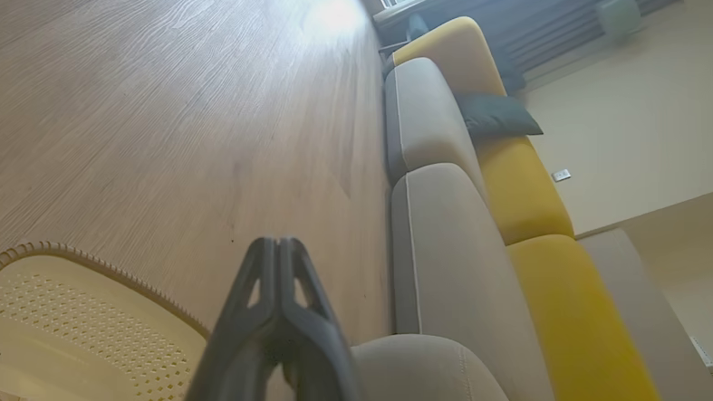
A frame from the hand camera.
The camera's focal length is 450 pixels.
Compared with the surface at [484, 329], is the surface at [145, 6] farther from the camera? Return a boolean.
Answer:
False
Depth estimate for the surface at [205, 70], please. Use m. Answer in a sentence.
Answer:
I'd estimate 1.00m.
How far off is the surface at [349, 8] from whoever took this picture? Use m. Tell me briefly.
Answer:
Looks like 2.89m.
